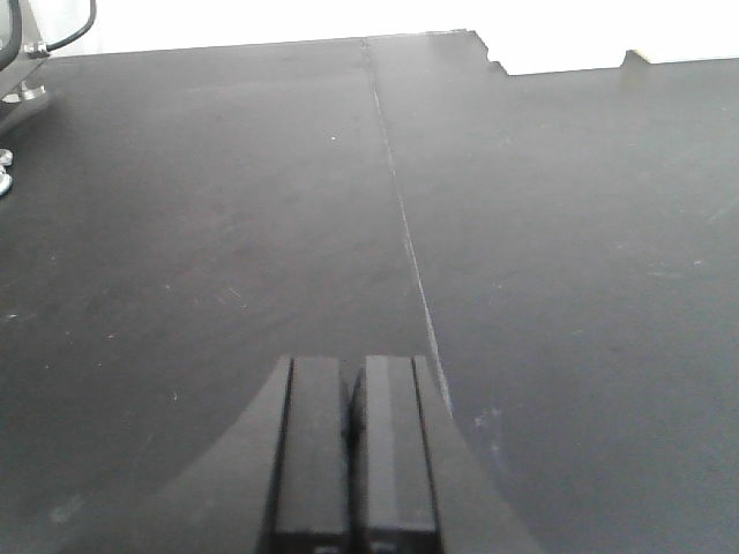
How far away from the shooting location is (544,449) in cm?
25.2

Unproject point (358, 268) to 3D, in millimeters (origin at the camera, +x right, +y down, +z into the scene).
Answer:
(2, 11, 367)

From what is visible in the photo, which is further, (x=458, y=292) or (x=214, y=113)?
(x=214, y=113)

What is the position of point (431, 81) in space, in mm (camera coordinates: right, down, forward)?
(84, -190, 638)

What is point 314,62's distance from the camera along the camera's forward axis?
72.0 centimetres

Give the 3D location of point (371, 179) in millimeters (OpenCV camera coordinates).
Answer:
(12, -59, 463)

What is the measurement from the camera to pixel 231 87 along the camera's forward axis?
2.159 ft

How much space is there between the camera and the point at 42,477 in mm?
256

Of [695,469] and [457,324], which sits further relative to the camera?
[457,324]

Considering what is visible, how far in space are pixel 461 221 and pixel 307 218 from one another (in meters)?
0.11

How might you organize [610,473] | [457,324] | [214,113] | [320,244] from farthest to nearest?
[214,113] > [320,244] > [457,324] > [610,473]

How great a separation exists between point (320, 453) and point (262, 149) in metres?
0.46

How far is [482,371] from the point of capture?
0.956 feet

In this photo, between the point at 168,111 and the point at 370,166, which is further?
the point at 168,111

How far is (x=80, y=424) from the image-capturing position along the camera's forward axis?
277 mm

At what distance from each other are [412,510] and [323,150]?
0.46 m

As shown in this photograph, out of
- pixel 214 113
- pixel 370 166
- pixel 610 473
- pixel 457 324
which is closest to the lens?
pixel 610 473

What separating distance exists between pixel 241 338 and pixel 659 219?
0.29 meters

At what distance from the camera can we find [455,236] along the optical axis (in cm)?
39.0

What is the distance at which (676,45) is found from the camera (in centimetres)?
61.3

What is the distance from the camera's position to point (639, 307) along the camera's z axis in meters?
0.32

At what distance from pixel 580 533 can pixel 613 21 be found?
0.54 meters

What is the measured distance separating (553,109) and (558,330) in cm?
30.9
